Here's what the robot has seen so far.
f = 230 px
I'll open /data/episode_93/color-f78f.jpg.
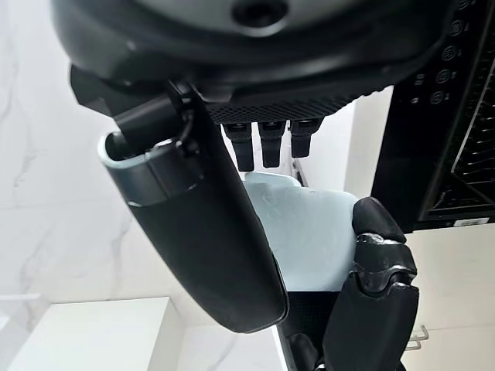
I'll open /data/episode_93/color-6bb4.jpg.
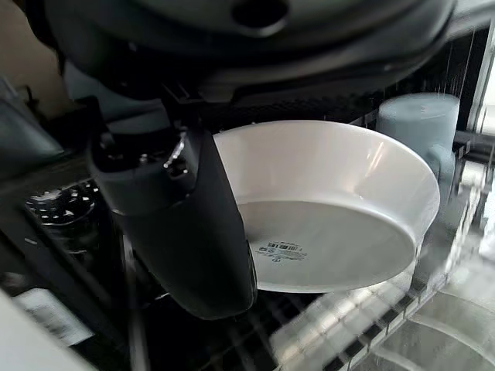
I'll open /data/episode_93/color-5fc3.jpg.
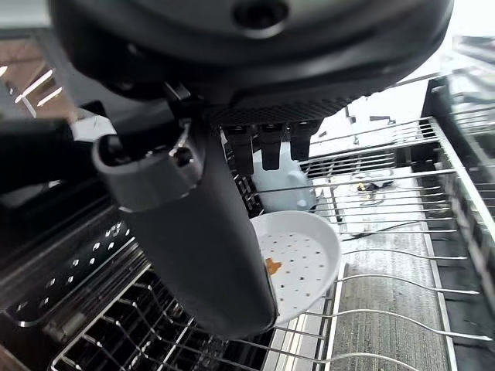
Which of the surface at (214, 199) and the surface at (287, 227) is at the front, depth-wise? The surface at (214, 199)
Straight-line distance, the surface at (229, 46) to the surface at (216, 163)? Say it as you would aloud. Three centimetres
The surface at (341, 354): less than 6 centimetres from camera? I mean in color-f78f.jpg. No
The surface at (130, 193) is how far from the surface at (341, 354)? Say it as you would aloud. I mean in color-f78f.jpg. Fourteen centimetres
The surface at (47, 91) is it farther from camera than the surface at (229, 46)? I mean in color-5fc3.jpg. Yes
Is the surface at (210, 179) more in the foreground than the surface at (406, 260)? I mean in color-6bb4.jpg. Yes
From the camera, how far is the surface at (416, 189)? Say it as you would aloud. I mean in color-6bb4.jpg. Twelve centimetres
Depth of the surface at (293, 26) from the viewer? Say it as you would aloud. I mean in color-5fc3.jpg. Four centimetres
